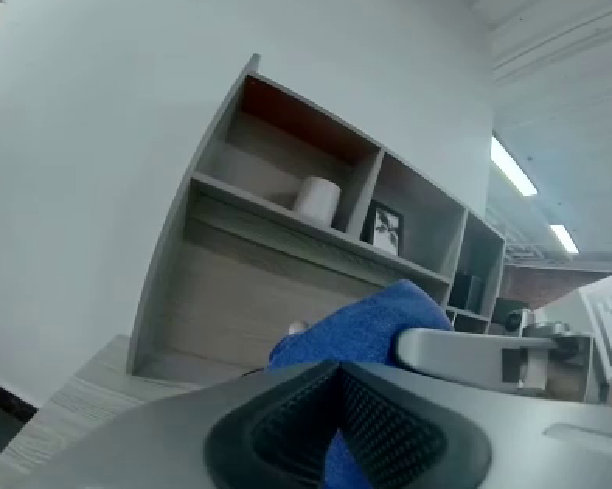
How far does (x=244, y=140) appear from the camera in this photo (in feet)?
1.653

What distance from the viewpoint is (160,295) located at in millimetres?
408

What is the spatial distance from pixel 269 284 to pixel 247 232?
128mm

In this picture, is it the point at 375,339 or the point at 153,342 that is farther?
the point at 153,342

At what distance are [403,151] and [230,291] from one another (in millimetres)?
654

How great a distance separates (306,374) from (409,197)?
644mm

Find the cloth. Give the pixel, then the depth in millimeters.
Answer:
[361, 328], 137 millimeters

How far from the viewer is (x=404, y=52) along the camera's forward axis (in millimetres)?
713

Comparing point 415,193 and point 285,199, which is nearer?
point 285,199

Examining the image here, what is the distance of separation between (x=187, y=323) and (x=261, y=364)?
0.630 feet

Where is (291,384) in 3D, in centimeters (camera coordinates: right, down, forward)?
(-0.7, 5.5, 8.5)

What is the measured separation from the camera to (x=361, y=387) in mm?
85

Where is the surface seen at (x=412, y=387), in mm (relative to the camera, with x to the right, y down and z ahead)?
(39, 55, 74)

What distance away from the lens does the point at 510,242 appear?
373.0cm

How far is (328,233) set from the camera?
1.394 ft

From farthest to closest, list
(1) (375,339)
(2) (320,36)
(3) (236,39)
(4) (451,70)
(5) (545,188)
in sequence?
(5) (545,188), (4) (451,70), (2) (320,36), (3) (236,39), (1) (375,339)

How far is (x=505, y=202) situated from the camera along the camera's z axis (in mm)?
2874

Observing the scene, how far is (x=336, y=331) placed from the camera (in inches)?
5.36
